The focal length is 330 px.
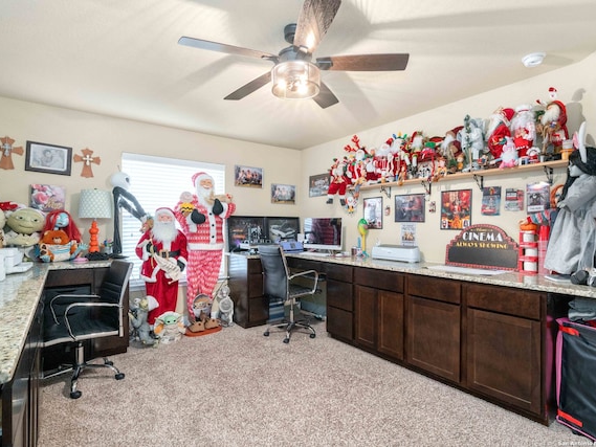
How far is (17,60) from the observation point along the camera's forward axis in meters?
2.33

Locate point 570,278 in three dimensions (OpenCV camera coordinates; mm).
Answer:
(1666, 340, 1938)

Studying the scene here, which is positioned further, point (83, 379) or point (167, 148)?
point (167, 148)

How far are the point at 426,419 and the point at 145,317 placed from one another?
2.62m

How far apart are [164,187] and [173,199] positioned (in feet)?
0.51

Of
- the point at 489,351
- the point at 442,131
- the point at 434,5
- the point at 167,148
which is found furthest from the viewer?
the point at 167,148

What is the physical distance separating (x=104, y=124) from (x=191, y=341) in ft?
7.83

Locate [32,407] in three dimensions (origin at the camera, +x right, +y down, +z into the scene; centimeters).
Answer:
(-113, 79, 146)

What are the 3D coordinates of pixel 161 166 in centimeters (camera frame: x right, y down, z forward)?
(-154, -64, 380)

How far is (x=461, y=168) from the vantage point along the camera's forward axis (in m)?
2.72

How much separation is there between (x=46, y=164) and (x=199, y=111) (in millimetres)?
1492

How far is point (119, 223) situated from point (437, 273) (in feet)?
10.3

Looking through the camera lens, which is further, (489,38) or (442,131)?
(442,131)

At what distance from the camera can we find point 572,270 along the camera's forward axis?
6.40 feet

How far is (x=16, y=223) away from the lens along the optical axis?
2814 mm

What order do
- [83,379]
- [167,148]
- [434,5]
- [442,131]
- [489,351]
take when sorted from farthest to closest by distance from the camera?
[167,148] → [442,131] → [83,379] → [489,351] → [434,5]

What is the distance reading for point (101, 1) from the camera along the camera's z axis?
5.64ft

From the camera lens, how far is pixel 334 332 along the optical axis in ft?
10.8

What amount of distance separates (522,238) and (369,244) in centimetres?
162

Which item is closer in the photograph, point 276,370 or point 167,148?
point 276,370

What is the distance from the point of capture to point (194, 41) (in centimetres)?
163

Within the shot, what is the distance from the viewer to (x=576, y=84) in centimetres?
218

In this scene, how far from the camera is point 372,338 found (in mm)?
2895
